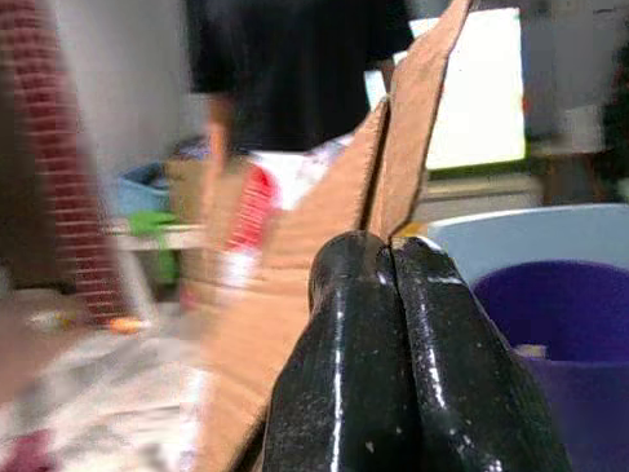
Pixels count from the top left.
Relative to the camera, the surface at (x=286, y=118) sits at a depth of 1.018m.
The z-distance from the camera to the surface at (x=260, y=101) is 1.015m.
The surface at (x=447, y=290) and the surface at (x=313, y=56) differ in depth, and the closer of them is the surface at (x=447, y=290).
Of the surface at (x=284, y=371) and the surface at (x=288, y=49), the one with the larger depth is the surface at (x=288, y=49).
